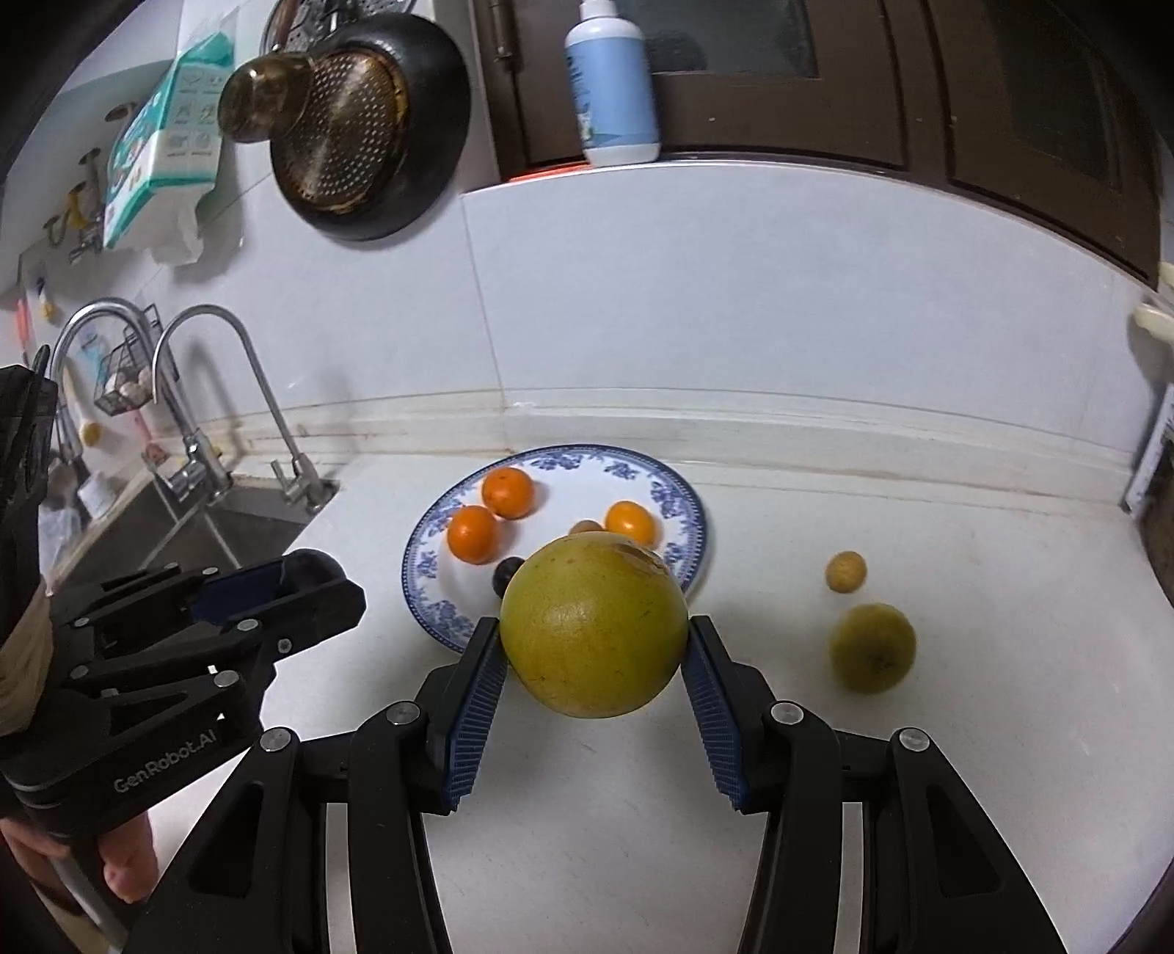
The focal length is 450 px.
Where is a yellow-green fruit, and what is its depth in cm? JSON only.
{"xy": [593, 610], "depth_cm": 9.6}
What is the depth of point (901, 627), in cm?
17.7
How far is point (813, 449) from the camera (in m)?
0.338
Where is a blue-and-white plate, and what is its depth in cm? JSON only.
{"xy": [580, 481], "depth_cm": 36.8}
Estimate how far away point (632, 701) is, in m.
0.100
